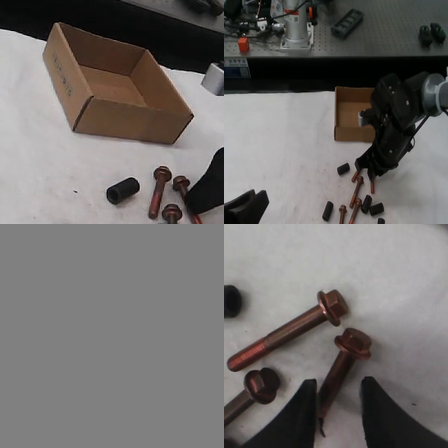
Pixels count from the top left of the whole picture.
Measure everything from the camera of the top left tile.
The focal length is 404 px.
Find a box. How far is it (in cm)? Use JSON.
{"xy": [126, 121], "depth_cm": 45.3}
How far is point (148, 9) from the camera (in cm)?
70.8
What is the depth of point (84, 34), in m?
0.535
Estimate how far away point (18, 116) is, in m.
0.416
